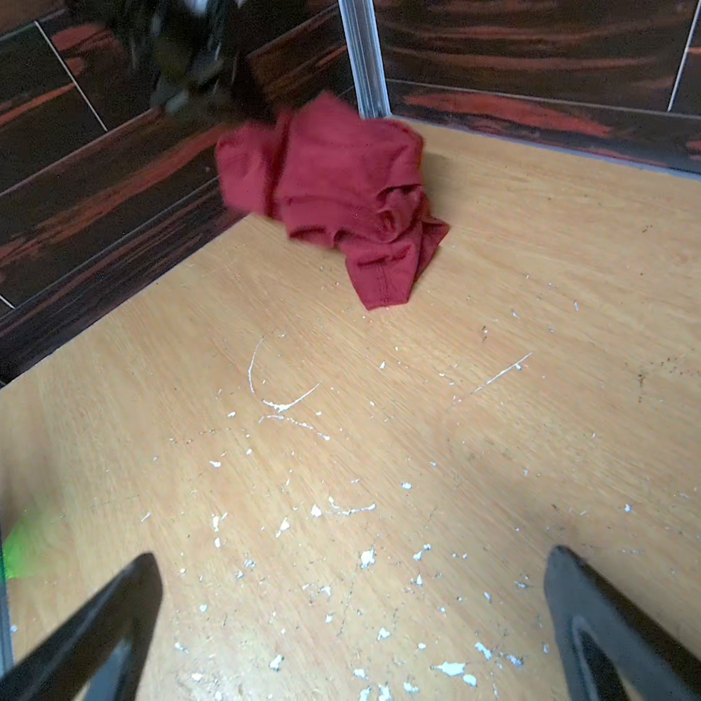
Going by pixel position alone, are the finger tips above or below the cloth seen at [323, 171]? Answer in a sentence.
In the photo, the finger tips are below the cloth seen at [323, 171].
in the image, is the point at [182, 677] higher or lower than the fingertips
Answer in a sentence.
In the image, the point at [182, 677] appears lower than the fingertips.
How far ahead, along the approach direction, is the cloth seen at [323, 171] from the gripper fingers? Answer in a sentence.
The approach depth from the fingertips to the cloth is about 37.4 cm.
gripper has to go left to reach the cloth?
yes
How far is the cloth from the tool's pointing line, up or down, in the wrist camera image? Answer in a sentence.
In the wrist view, the vertical jog that puts the tool tip in line with the cloth is 5.4 cm up.
